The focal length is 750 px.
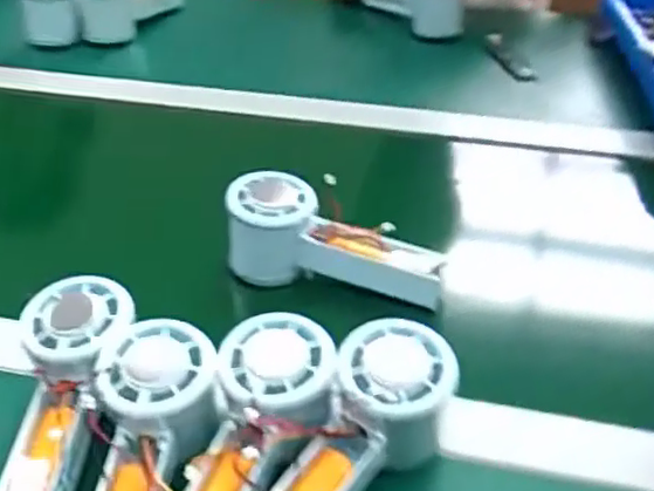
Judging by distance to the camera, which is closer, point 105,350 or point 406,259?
point 105,350

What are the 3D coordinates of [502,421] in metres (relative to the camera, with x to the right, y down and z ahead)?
(0.097, 0.097, 0.416)

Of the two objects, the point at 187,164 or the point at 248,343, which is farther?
the point at 187,164

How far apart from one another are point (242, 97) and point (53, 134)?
15.26 inches

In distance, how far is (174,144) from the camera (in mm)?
981

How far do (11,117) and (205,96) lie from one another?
15.30 inches

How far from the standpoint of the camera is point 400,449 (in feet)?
1.27

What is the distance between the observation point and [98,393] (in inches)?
13.93

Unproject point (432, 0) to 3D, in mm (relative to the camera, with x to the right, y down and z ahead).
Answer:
(116, -270, 834)

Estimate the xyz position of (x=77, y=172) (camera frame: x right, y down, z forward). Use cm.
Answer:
(-34.6, -10.1, 104.6)

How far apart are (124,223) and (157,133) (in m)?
0.20

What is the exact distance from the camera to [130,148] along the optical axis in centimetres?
99.1

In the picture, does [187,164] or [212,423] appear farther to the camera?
[187,164]

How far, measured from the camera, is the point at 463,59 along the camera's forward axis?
838 millimetres

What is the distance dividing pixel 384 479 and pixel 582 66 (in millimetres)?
628

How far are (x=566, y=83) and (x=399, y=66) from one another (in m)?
0.20

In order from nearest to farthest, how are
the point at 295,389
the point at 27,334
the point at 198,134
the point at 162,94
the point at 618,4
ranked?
1. the point at 295,389
2. the point at 27,334
3. the point at 162,94
4. the point at 618,4
5. the point at 198,134

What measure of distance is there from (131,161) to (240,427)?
2.336ft

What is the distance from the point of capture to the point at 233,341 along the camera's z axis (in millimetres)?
379

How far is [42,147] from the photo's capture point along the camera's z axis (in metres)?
1.01

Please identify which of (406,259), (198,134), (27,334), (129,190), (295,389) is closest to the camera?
(295,389)

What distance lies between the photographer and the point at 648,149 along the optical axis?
651 millimetres

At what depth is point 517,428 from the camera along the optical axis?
415 mm
